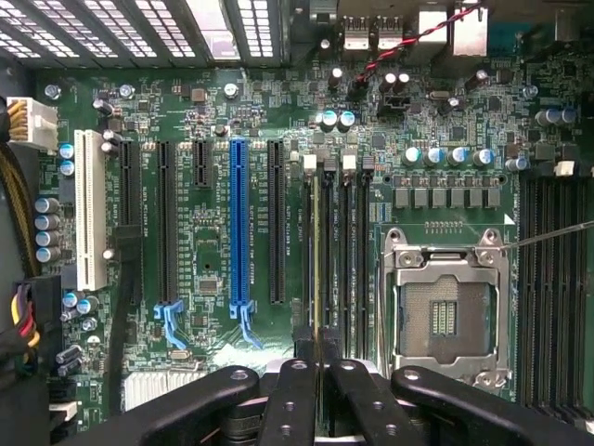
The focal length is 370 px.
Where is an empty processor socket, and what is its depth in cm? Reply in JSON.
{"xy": [445, 307], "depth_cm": 20.9}
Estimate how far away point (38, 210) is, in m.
0.198
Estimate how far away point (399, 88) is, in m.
0.201
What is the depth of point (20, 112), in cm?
17.9
